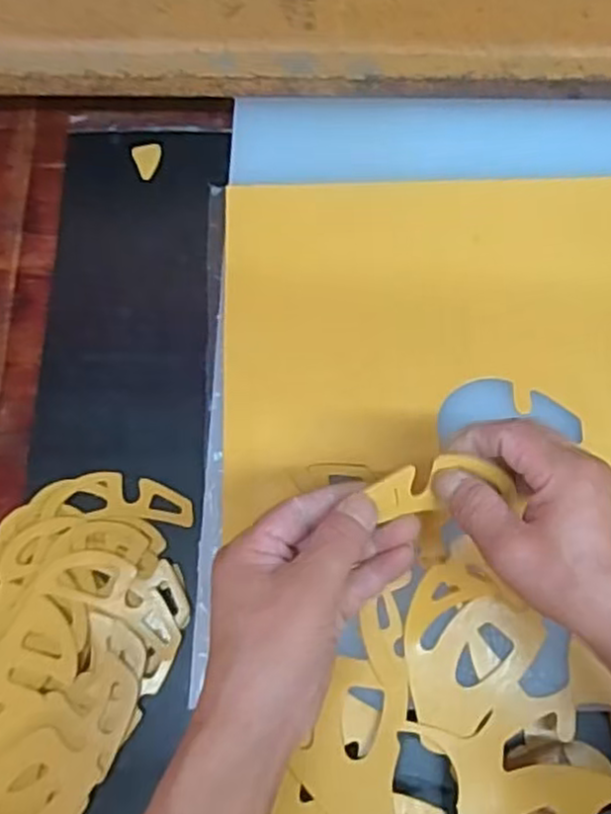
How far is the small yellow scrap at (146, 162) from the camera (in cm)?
61.1
